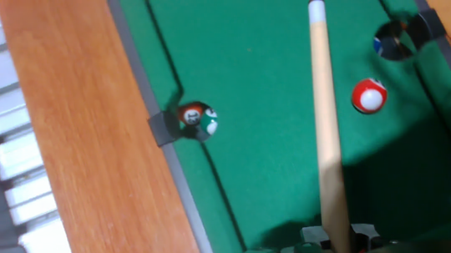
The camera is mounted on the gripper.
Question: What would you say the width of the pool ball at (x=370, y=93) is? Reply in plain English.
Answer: About 2.5 centimetres.

